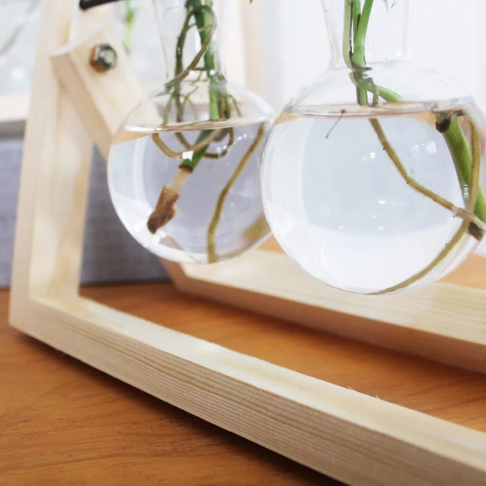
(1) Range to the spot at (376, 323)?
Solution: 0.410 m
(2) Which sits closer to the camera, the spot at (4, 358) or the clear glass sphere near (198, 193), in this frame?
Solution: the clear glass sphere near (198, 193)
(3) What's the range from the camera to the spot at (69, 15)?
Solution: 0.489 m
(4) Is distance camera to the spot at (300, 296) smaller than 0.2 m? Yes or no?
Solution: no
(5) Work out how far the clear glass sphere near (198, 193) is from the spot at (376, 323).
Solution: 0.099 m
